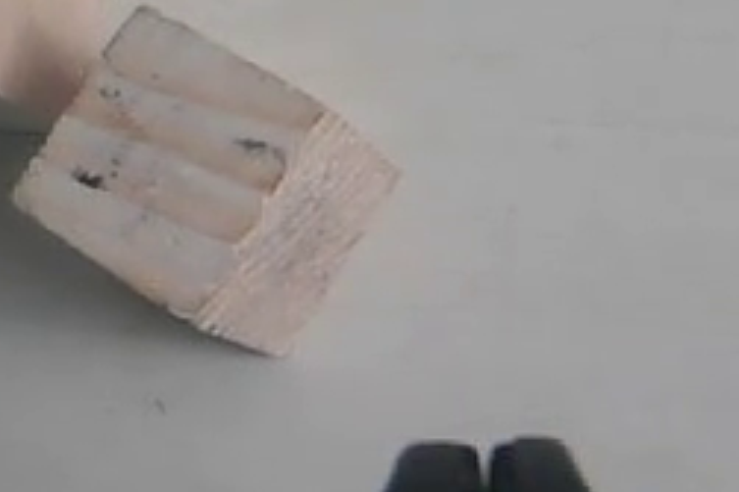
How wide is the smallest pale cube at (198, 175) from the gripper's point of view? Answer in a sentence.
The physical width of the smallest pale cube at (198, 175) comes out to 6.6 centimeters.
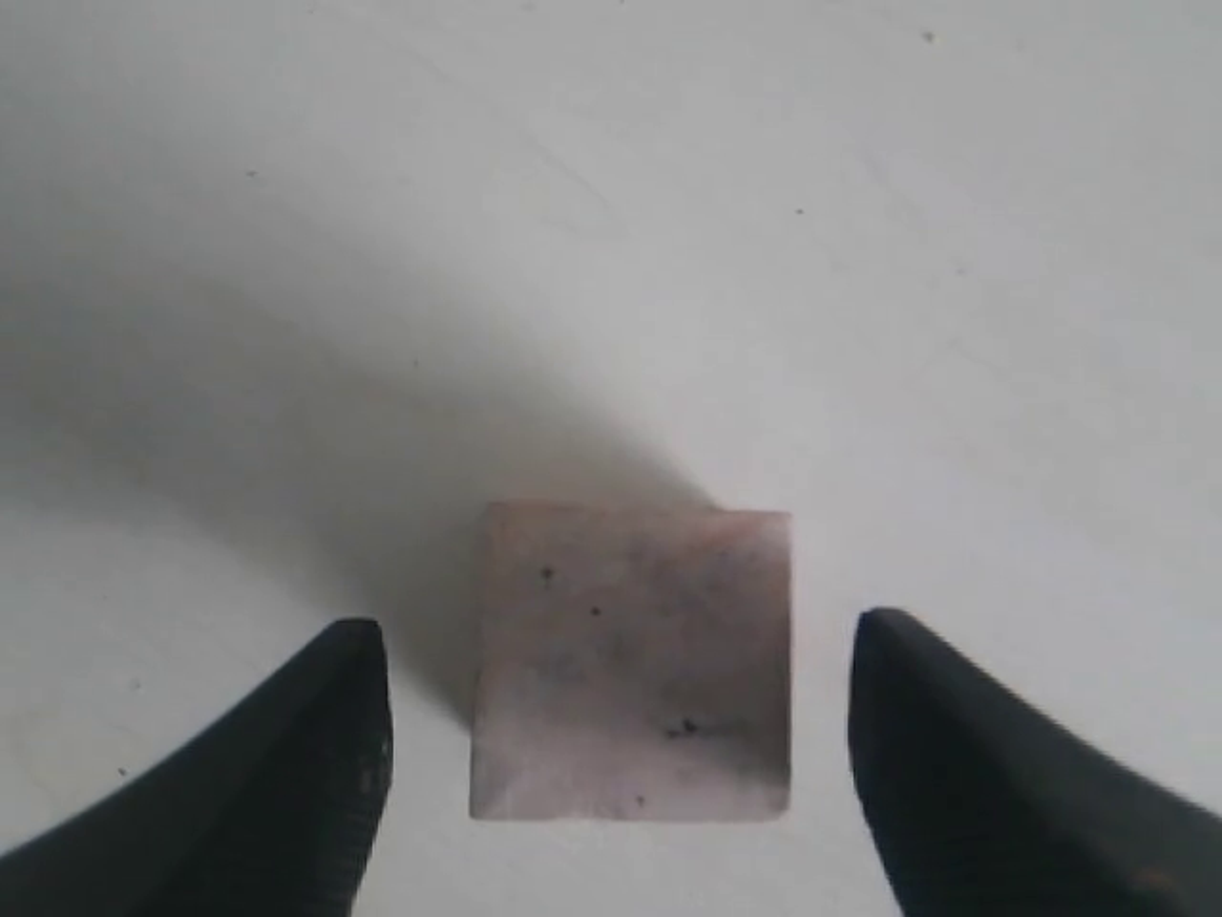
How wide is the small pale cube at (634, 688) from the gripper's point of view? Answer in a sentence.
The physical width of the small pale cube at (634, 688) comes out to 3.9 centimeters.
